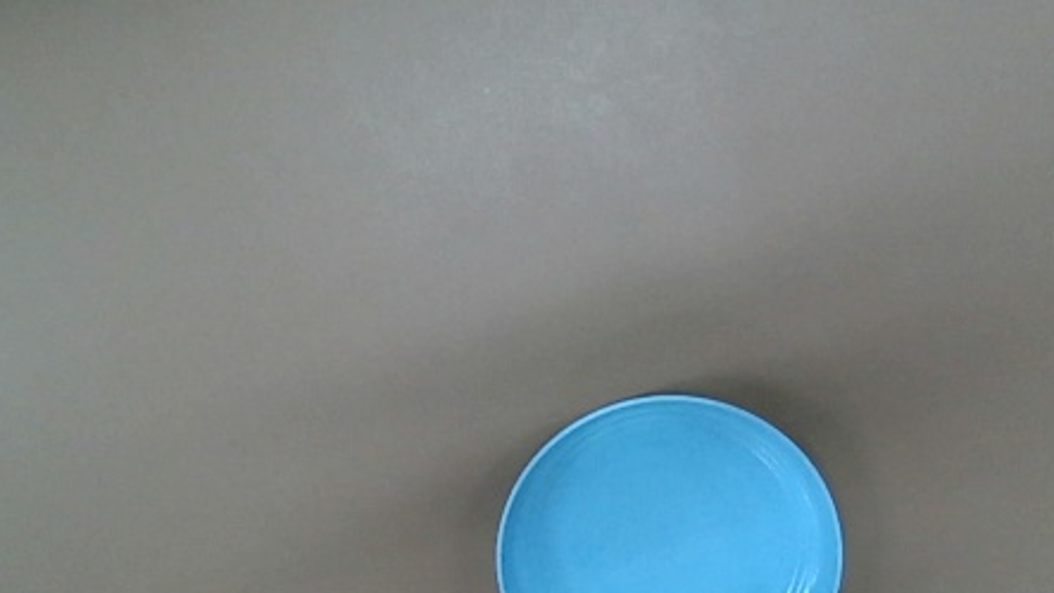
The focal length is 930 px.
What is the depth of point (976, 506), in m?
0.544
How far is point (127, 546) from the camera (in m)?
0.551
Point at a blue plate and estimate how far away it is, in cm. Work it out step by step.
Pixel: (669, 539)
Opposite edges: (498, 557), (841, 557)
Size in the image = 841 - 498 = 343 px
Physical size ≈ 19.6 cm
Distance = focal length * physical size / size in the image = 930 * 19.6 / 343 = 53.1 cm
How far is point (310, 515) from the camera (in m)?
0.547
